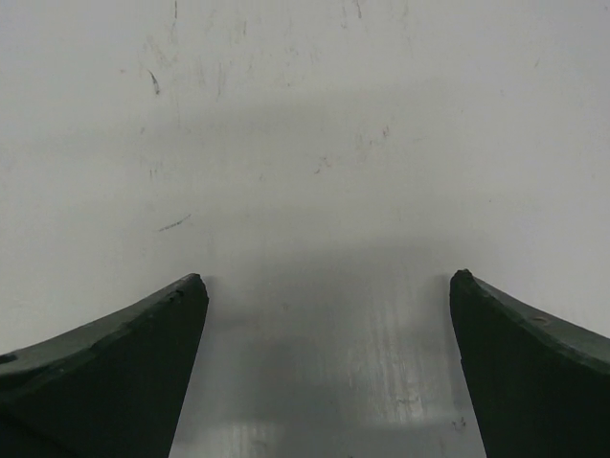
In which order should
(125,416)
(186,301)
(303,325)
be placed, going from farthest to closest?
1. (303,325)
2. (186,301)
3. (125,416)

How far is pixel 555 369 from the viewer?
0.076 meters

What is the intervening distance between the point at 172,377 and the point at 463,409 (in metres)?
0.098

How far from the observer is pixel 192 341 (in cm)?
13.5

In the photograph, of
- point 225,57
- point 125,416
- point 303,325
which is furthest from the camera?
point 225,57

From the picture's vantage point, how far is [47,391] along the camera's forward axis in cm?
6.8

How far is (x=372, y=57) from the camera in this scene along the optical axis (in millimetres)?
182

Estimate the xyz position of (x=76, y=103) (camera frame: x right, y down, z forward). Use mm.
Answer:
(-100, -55, 187)

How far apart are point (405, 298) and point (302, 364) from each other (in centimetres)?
4.5

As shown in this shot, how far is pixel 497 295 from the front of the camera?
0.115 metres

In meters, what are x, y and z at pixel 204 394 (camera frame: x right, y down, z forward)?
(-0.036, 0.059, 0.149)

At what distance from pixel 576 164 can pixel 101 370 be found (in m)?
0.178

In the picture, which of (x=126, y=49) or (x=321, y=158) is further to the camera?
(x=126, y=49)

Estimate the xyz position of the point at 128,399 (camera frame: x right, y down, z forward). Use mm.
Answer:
(-39, 38, 94)

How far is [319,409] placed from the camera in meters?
0.144

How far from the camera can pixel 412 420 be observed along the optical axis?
0.141 m

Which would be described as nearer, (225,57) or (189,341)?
(189,341)

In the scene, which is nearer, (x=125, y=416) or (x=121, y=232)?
(x=125, y=416)

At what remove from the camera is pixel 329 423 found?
0.469 feet

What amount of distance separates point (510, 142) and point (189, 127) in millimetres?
135

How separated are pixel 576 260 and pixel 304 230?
0.345 feet

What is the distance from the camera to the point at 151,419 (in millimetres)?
106

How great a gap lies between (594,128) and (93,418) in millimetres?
198
